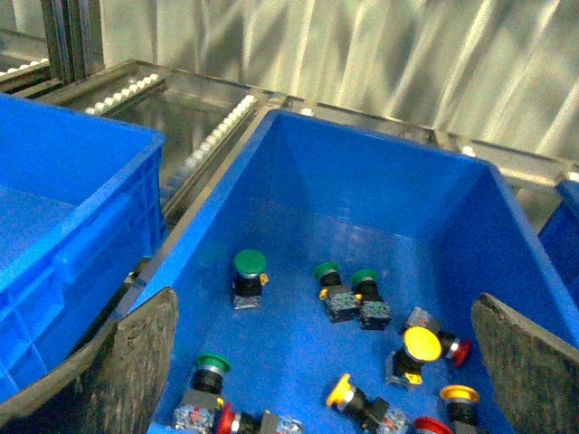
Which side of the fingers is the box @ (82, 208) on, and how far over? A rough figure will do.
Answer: 20cm to the left
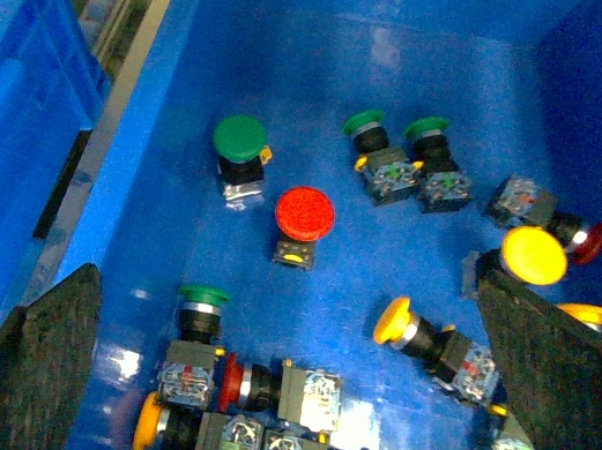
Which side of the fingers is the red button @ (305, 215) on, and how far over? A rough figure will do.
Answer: 3cm to the right
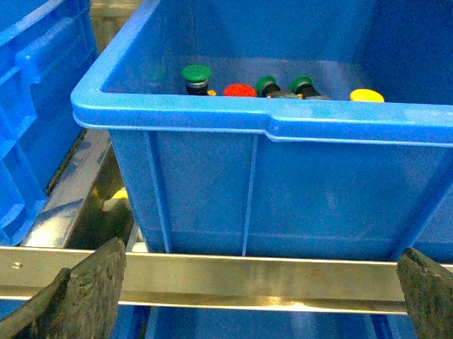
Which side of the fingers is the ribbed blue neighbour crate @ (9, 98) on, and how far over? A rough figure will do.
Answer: 20cm to the left
